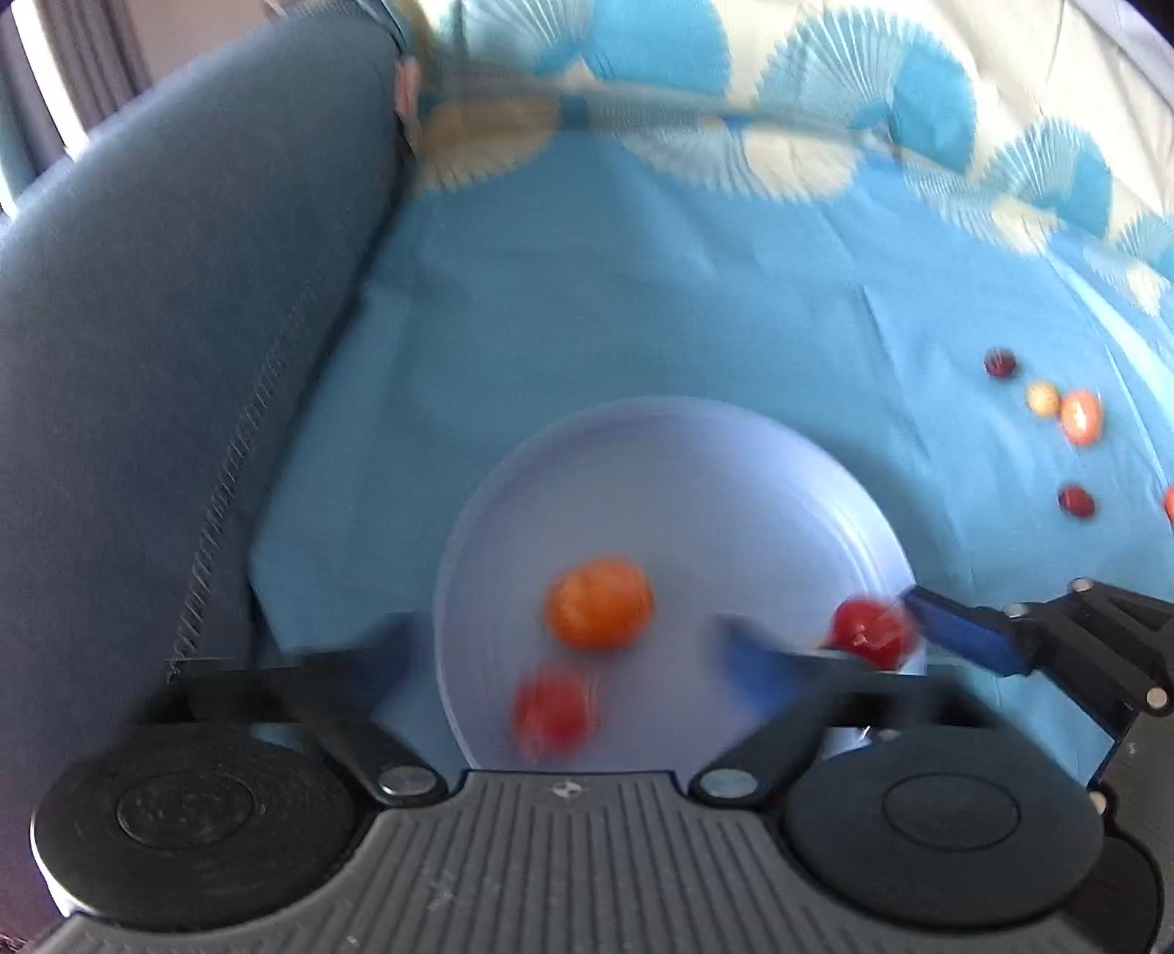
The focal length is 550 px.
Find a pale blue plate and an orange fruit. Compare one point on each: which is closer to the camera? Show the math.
Pale blue plate: pixel (661, 470), depth ≈ 24.2 cm
Orange fruit: pixel (599, 604), depth ≈ 19.3 cm
Compare the depths: 19.3 < 24.2
Closer to the camera: orange fruit
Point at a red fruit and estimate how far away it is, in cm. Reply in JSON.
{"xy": [552, 714], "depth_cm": 17.1}
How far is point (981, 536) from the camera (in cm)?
24.2
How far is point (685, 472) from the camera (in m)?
0.242
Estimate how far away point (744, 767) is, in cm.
6.3
